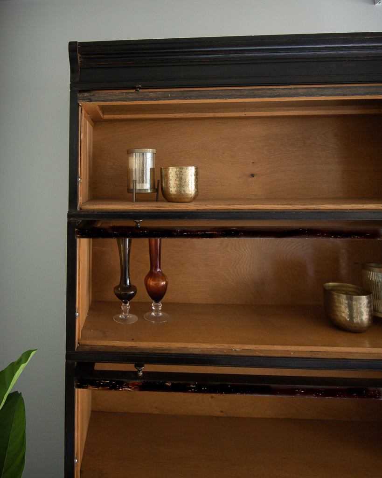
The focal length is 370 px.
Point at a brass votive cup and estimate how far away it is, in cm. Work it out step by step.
Pixel: (348, 306)
Edge pixels: (323, 284), (369, 326)
Size in the image = √((369 − 323)² + (326 − 284)²) = 62 px
Physical size ≈ 13.5 cm
Depth = focal length × physical size / size in the image = 370 × 13.5 / 62 = 80.6 cm
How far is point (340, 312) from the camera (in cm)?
81.3
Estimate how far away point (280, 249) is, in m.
0.96
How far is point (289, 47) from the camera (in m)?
0.73
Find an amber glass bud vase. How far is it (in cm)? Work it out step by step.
Pixel: (124, 282)
Edge pixels: (123, 237), (125, 322)
Size in the image = √((125 − 123)² + (322 − 237)²) = 85 px
Physical size ≈ 19.7 cm
Depth = focal length × physical size / size in the image = 370 × 19.7 / 85 = 85.8 cm
